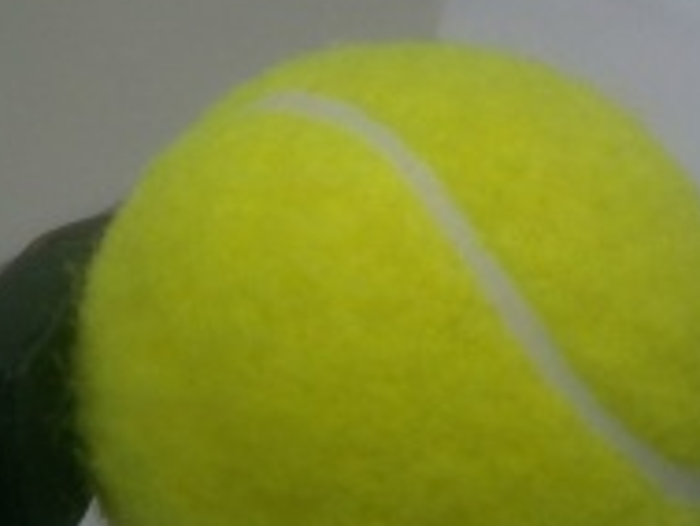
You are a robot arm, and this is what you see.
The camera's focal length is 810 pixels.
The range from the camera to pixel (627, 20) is 10 inches.
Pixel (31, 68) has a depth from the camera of 6 inches.
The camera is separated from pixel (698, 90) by 9 inches.
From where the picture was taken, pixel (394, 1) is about 8 inches away.
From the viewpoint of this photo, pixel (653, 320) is 2 inches away.
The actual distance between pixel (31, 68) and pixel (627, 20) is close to 7 inches.
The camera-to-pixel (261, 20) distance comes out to 7 inches.
